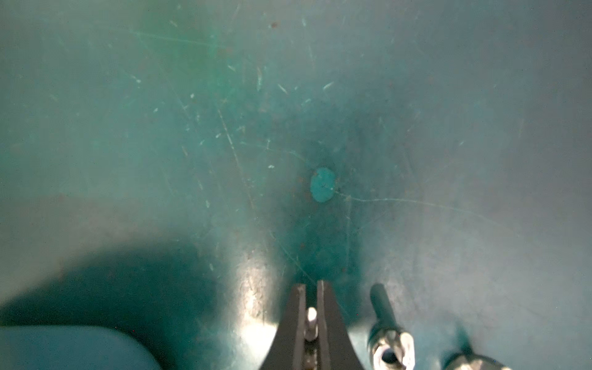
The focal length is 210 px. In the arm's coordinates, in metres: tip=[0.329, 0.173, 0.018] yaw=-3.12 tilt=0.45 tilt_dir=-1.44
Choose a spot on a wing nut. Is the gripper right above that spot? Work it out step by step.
Wing nut: pixel (311, 315)
Where the gripper would land: (298, 293)
Offset right in the picture ≈ 0.006 m
Offset up in the picture ≈ 0.004 m
Picture right, in the arm's axes = (cos(yaw), sin(yaw)) = (cos(-3.12), sin(-3.12)) = (-1.000, -0.022)
Picture up, in the arm's axes = (-sin(yaw), cos(yaw)) = (0.022, -1.000)
Move = offset right × picture right + offset up × picture up = 0.006 × (-1.000, -0.022) + 0.004 × (0.022, -1.000) = (-0.006, -0.004) m
New position = tip + move = (0.329, 0.173) + (-0.006, -0.004) = (0.323, 0.169) m
Distance to move = √((-0.006)² + (-0.004)²) = 0.007 m
Lined up (within 0.02 m)? 0.007 < 0.02, so yes
